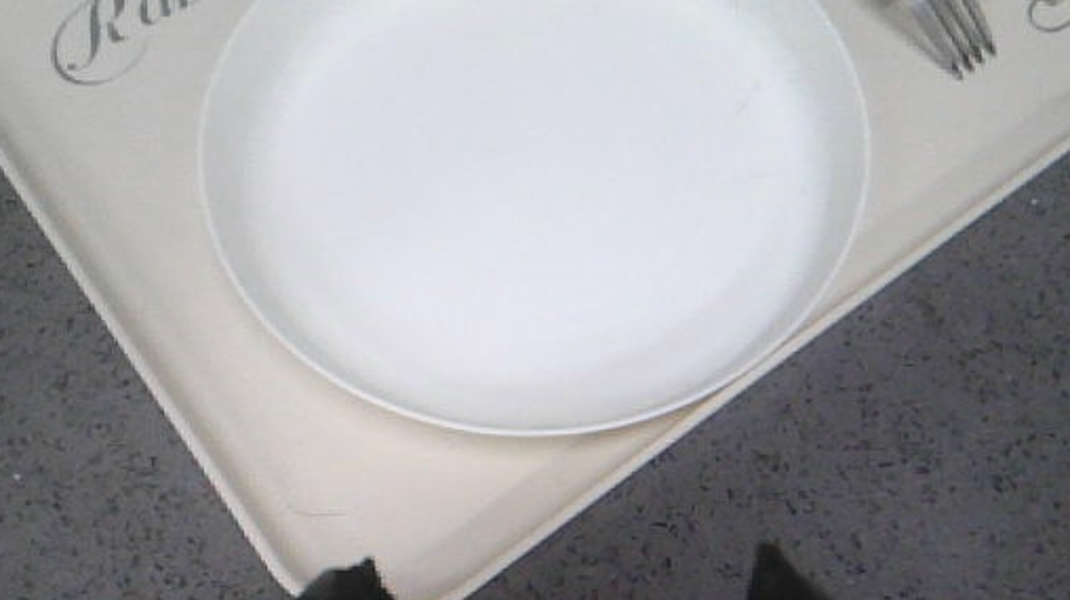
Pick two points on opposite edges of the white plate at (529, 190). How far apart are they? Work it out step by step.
Physical span ≈ 18.3 cm
Edge pixels: (203, 191), (862, 191)
Span in the image = 862 - 203 = 659 px
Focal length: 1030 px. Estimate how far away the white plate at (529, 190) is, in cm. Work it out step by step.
Distance from the camera = focal length * physical span / span in the image = 1030 * 18.3 / 659 = 28.6 cm
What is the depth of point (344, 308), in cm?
29.0
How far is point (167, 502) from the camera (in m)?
0.27
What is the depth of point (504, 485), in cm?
27.3
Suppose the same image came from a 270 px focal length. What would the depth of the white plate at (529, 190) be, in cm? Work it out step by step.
Distance from the camera = focal length * physical span / span in the image = 270 * 18.3 / 659 = 7.5 cm
